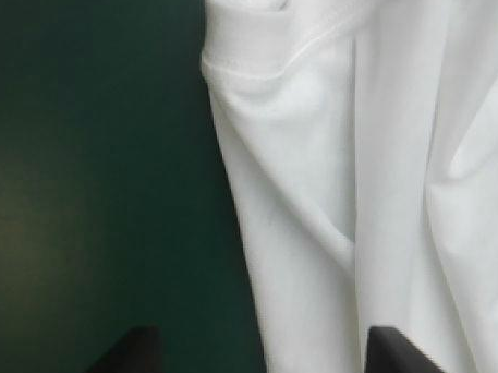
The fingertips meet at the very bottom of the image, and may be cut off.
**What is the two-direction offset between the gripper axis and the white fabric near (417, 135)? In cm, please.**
right 5.7 cm, up 3.1 cm

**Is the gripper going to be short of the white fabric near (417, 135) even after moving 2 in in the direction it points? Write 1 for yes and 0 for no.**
1

